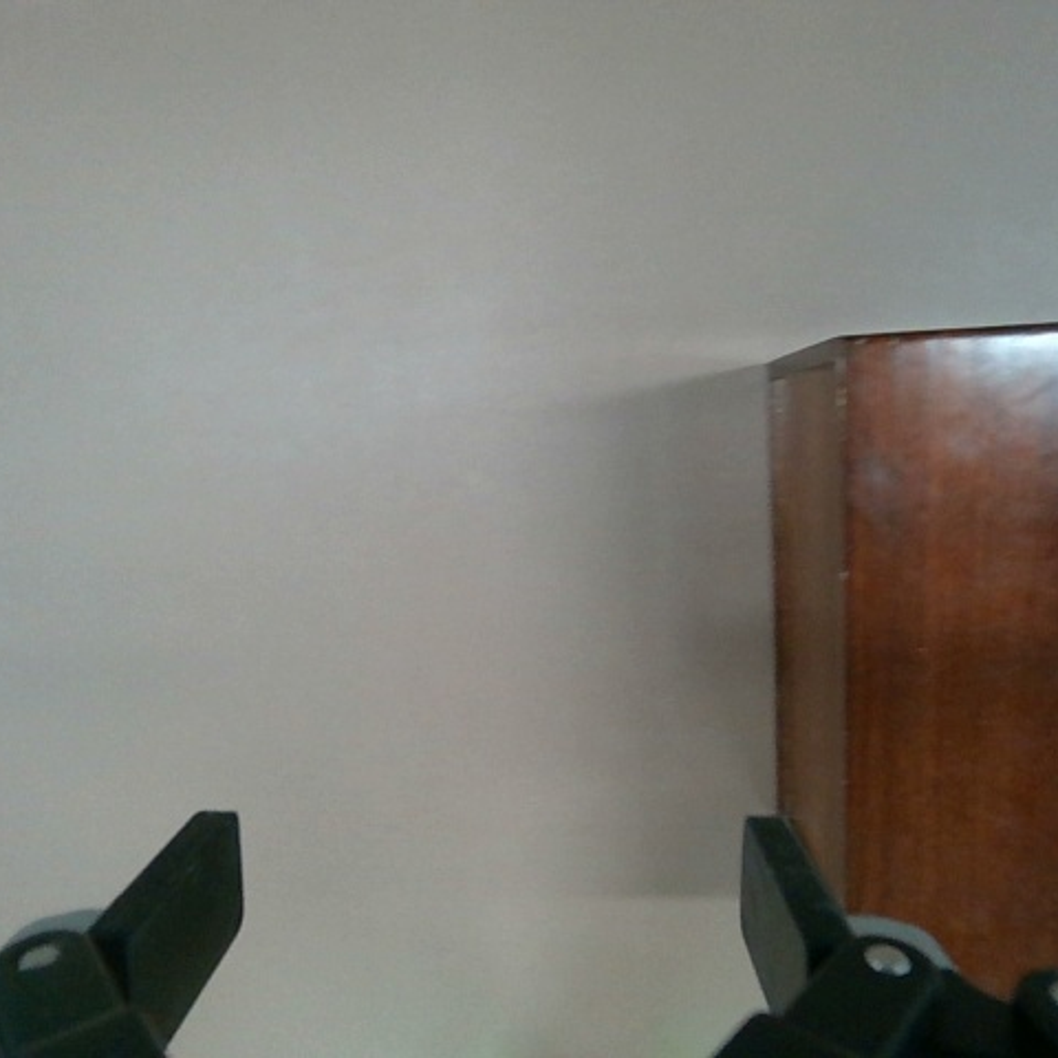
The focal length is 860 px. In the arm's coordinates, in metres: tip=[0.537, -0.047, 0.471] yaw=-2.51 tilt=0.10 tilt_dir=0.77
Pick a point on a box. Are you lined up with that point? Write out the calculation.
Box: at (1041, 662)
Where the gripper would land: (596, 557)
Error right in the picture ≈ 0.222 m
Error up in the picture ≈ -0.026 m
Picture right, in the arm's axes = (cos(yaw), sin(yaw)) = (cos(-2.51), sin(-2.51)) = (-0.807, -0.590)
Picture up, in the arm's axes = (-sin(yaw), cos(yaw)) = (0.590, -0.807)
Move = error right × picture right + error up × picture up = 0.222 × (-0.807, -0.590) + (-0.026) × (0.590, -0.807) = (-0.194, -0.110) m
Target = tip + move = (0.537, -0.047) + (-0.194, -0.110) = (0.343, -0.157) m
Distance to move = √((-0.194)² + (-0.110)²) = 0.223 m
Lined up (within 0.02 m)? 0.223 ≥ 0.02, so no
